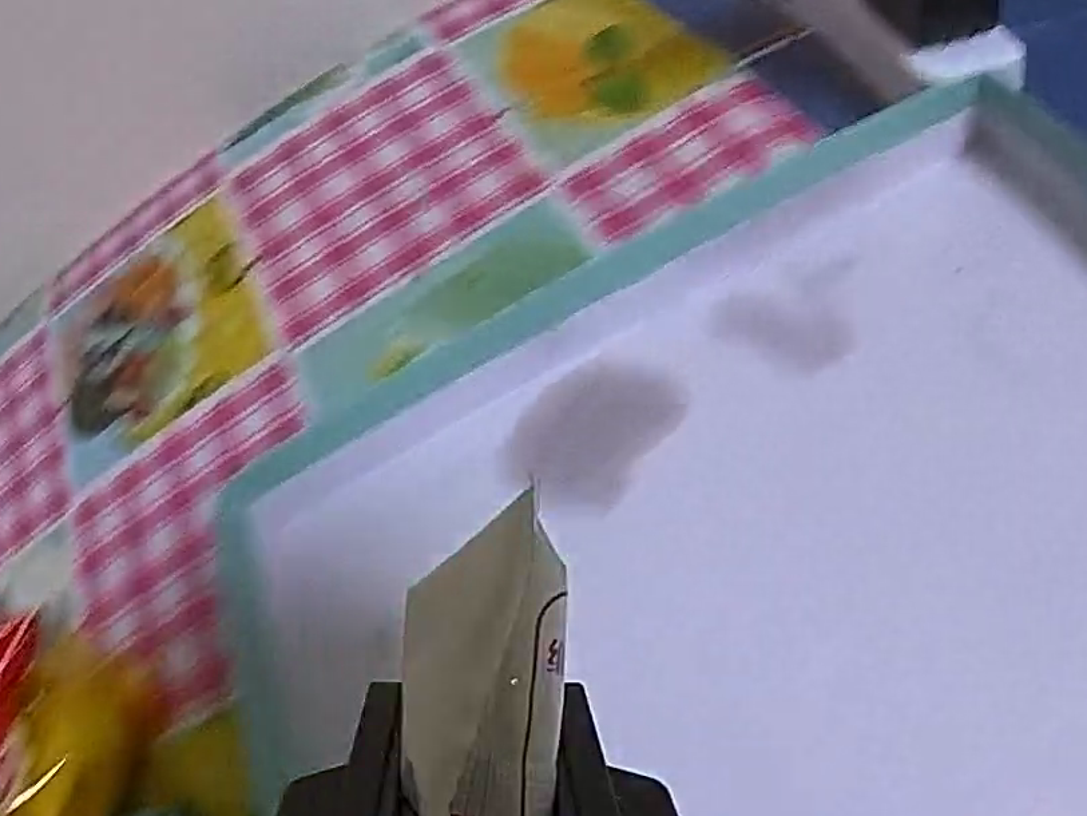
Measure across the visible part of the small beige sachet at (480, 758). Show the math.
Physical size: about 1.8 cm
Edges: (401, 756), (556, 761)
Size in the image = sqrt((556 - 401)^2 + (761 - 756)^2) = 155 px
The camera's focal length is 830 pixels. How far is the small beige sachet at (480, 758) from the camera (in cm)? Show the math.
Distance = focal length * physical size / size in the image = 830 * 1.8 / 155 = 9.6 cm
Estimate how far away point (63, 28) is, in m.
0.33
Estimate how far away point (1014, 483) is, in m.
0.18
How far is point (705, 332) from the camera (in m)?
0.24
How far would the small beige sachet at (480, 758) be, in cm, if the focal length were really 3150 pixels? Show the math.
Distance = focal length * physical size / size in the image = 3150 * 1.8 / 155 = 36.6 cm
